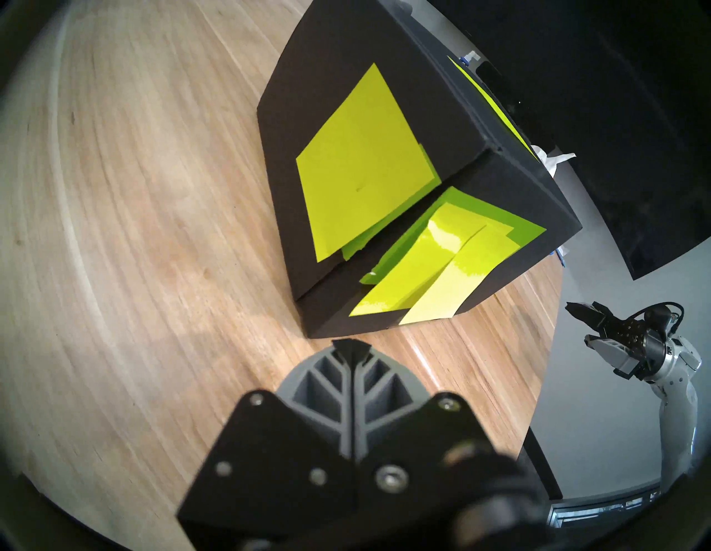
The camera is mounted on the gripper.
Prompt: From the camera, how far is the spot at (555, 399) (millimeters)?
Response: 1372 mm

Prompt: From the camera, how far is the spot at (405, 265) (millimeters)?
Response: 130 mm

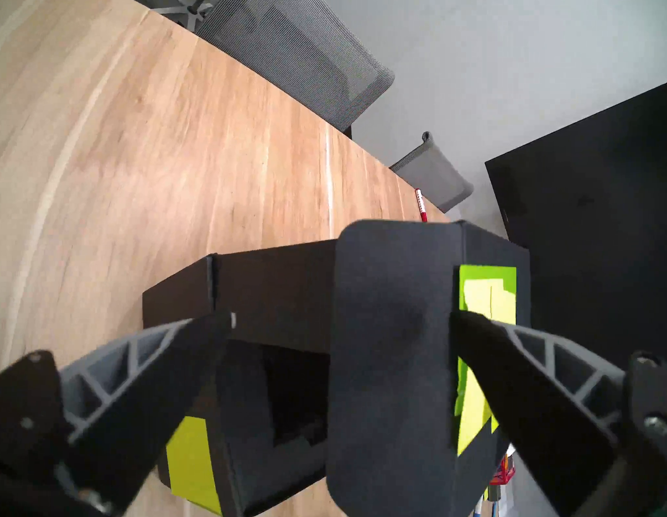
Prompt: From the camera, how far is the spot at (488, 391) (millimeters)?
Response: 89 mm

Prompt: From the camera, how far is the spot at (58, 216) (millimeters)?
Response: 302 mm

